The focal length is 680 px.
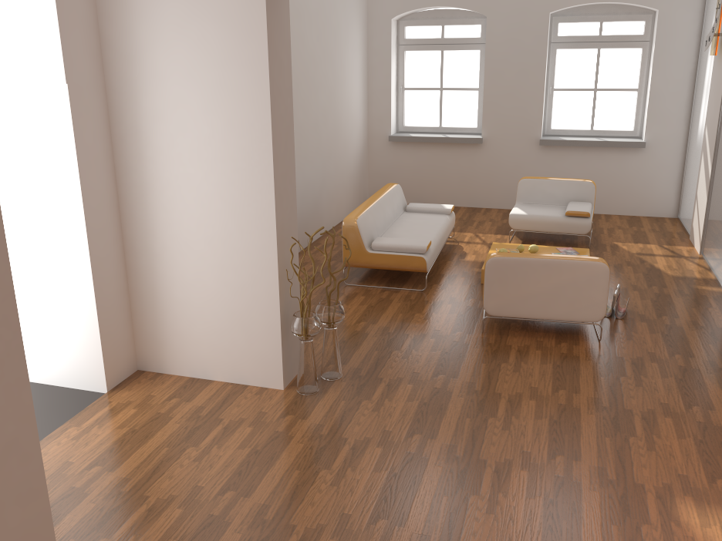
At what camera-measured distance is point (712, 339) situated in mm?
5304

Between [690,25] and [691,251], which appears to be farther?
[690,25]

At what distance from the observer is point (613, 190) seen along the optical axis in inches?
364

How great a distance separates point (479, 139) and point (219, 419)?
21.2ft

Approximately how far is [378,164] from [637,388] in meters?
6.21

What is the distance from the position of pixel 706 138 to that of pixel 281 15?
554 cm

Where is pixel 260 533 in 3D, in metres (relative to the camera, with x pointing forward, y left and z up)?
(3.20, 0.47, -1.23)

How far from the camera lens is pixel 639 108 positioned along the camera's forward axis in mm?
9161

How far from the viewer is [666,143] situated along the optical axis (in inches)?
350

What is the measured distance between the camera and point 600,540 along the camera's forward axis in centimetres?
315

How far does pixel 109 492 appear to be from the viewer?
11.5 feet

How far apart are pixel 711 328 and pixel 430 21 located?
236 inches

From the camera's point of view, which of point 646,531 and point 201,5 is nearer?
point 646,531

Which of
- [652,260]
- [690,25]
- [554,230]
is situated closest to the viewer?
[652,260]

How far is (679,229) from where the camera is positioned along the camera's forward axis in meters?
8.55

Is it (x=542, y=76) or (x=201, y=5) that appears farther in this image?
(x=542, y=76)

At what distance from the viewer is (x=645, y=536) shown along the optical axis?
125 inches

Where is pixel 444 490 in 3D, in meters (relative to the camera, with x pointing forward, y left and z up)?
(3.51, -0.43, -1.12)

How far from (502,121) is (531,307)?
480 centimetres

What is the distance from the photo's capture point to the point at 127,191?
4.46 meters

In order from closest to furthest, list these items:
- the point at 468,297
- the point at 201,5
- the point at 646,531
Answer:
1. the point at 646,531
2. the point at 201,5
3. the point at 468,297

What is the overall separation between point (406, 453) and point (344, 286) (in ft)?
9.55

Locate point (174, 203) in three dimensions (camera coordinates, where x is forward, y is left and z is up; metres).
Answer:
(4.38, 1.20, 0.43)
